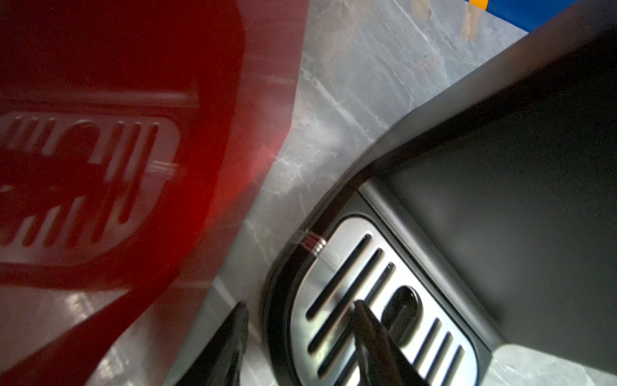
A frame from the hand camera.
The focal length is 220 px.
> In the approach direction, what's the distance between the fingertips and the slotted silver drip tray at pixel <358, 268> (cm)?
1.9 cm
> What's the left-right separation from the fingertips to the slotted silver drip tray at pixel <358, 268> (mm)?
right: 29 mm
